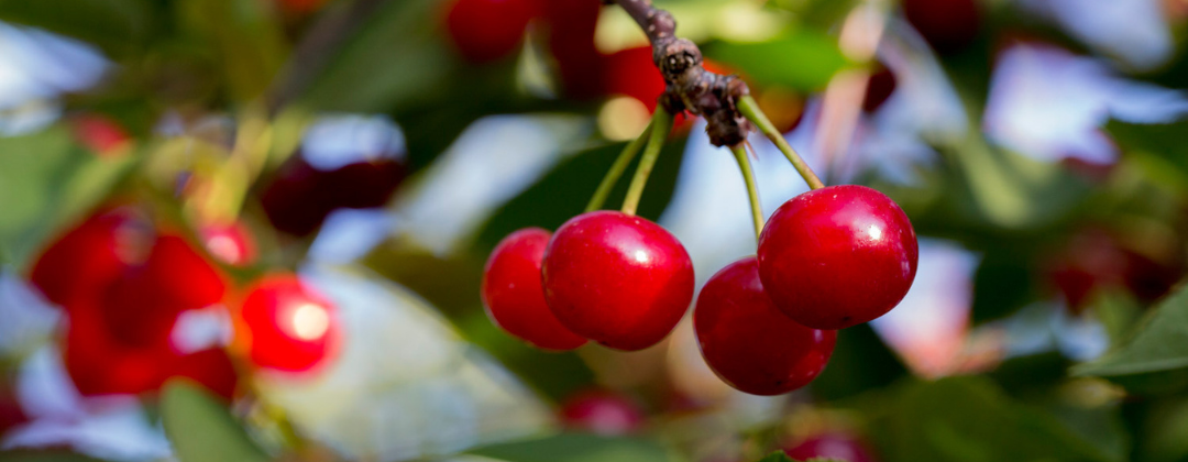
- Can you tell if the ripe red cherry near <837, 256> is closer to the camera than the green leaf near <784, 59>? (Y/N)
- Y
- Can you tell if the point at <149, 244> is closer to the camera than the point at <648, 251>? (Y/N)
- N
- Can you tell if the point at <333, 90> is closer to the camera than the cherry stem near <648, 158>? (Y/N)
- N
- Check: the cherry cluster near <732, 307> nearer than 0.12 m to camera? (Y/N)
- N
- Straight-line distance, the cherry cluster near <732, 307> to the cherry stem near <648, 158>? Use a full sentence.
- The distance from the cherry cluster near <732, 307> to the cherry stem near <648, 158> is 0.022 m.
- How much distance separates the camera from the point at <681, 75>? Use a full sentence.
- The point at <681, 75> is at a depth of 0.152 m.
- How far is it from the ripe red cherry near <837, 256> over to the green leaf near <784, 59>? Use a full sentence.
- The distance of the ripe red cherry near <837, 256> from the green leaf near <784, 59> is about 0.109 m.
